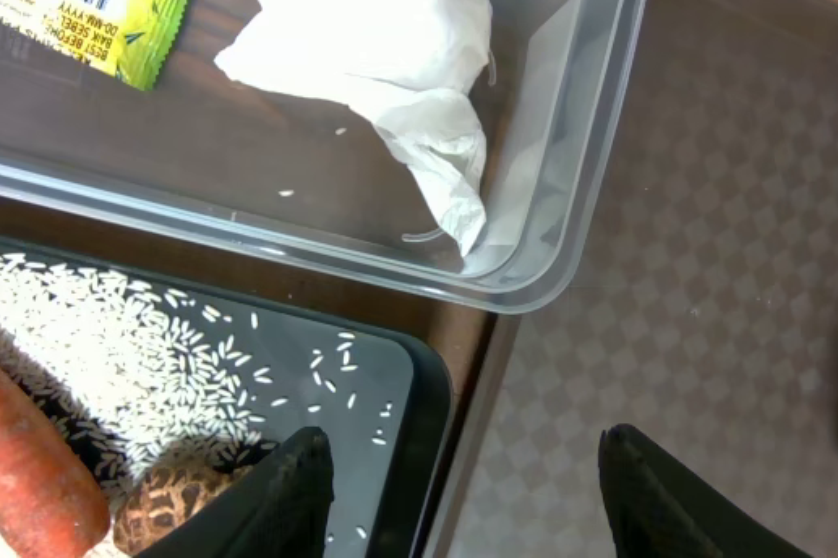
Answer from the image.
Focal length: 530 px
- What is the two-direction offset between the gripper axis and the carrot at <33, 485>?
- left by 147 mm / down by 73 mm
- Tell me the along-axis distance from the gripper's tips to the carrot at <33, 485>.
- 55 mm
